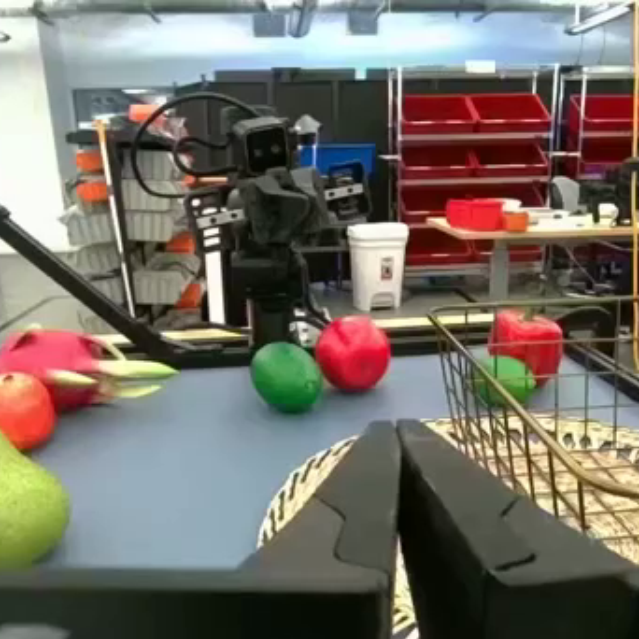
Query: Estimate the vertical offset, in the tool frame, from the end-effector axis to the pear near [0, 516]. In meters, please. No need to be exact. Just the number. Count down as positive.
Result: 0.17
Query: Can you confirm the pear near [0, 516] lies to the right of the end effector? True or false?
Result: false
Query: What's the along-axis gap between the gripper tips and the pear near [0, 516] (meters)? No need to be exact. Just the number.
Result: 0.20
